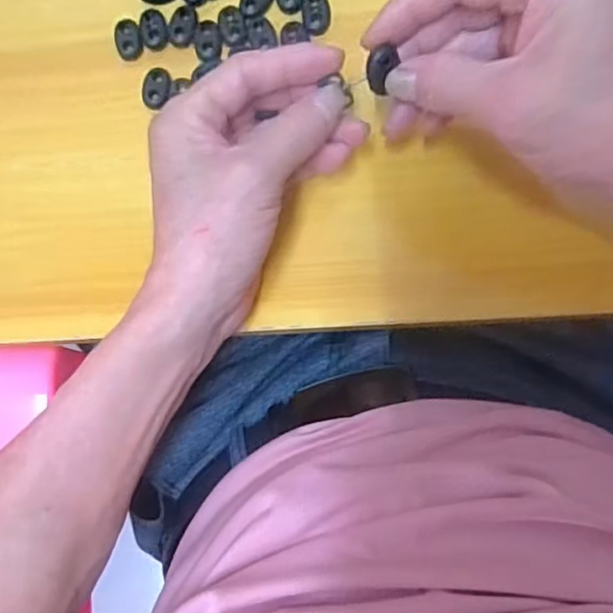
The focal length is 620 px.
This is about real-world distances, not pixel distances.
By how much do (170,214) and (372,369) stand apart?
0.480ft

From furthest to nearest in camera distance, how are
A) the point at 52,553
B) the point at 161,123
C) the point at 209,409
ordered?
1. the point at 209,409
2. the point at 161,123
3. the point at 52,553

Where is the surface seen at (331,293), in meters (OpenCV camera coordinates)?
(0.012, -0.004, 0.355)

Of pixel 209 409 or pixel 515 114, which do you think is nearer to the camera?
pixel 515 114

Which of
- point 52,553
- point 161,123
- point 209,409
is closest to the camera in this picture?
point 52,553

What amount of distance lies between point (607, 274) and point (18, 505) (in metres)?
0.33

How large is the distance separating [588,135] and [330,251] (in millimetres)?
130

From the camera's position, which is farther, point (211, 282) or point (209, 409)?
point (209, 409)

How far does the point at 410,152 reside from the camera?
1.227 ft

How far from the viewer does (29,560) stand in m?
0.26

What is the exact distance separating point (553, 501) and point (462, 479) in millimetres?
37

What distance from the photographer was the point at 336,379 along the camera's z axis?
1.194ft

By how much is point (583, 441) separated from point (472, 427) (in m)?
0.06

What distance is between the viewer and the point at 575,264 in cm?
36.4

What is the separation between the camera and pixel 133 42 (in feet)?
1.24

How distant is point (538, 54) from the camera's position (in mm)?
279

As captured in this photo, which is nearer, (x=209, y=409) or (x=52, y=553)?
(x=52, y=553)

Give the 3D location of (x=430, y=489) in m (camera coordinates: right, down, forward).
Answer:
(0.055, 0.083, 0.277)

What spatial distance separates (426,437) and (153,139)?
0.19m

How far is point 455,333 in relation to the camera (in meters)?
0.37

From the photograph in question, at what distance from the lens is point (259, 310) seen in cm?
34.9

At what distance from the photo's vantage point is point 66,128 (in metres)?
0.37

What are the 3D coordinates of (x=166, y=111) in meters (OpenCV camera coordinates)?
(-0.066, -0.086, 0.302)
